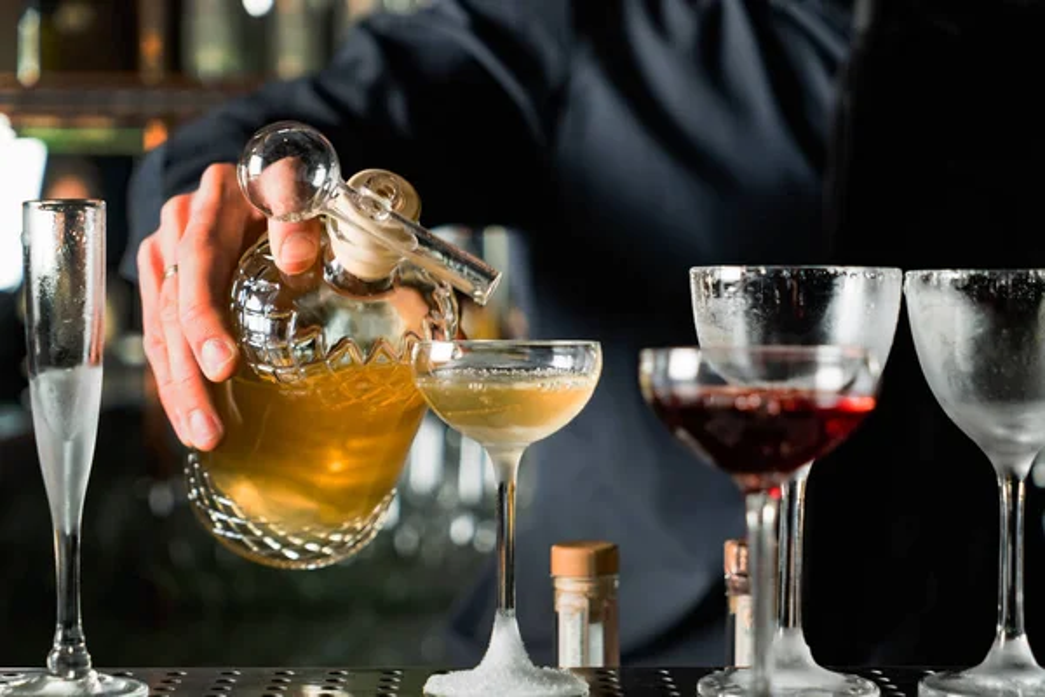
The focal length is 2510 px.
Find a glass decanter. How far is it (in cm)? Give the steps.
Position in the image: (326, 356)
Edge pixels: (284, 565), (364, 171)
Size in the image = √((364 − 284)² + (565 − 171)²) = 402 px
Real size ≈ 19.8 cm
Distance = focal length × real size ÷ size in the image = 2510 × 19.8 ÷ 402 = 123.6 cm
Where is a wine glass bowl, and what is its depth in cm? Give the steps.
Position in the image: (758, 403)
Edge pixels: (647, 401), (873, 406)
Size in the image = √((873 − 647)² + (406 − 401)²) = 226 px
Real size ≈ 9.6 cm
Distance = focal length × real size ÷ size in the image = 2510 × 9.6 ÷ 226 = 106.6 cm
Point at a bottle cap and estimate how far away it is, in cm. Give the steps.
Position in the image: (586, 558)
Edge pixels: (552, 560), (619, 558)
Size in the image = √((619 − 552)² + (560 − 558)²) = 67 px
Real size ≈ 3.2 cm
Distance = focal length × real size ÷ size in the image = 2510 × 3.2 ÷ 67 = 119.9 cm
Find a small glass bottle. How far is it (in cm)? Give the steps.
Position in the image: (737, 605)
Edge pixels: (735, 541), (739, 666)
Size in the image = √((739 − 735)² + (666 − 541)²) = 125 px
Real size ≈ 6.3 cm
Distance = focal length × real size ÷ size in the image = 2510 × 6.3 ÷ 125 = 126.5 cm
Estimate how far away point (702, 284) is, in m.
1.194
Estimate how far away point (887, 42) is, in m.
1.653
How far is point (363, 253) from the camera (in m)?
1.211
